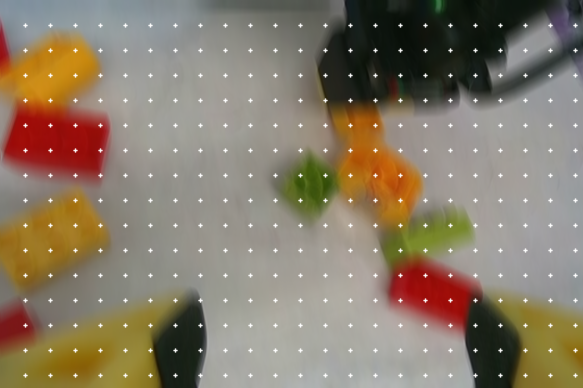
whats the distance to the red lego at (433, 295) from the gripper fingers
approximately 223 mm
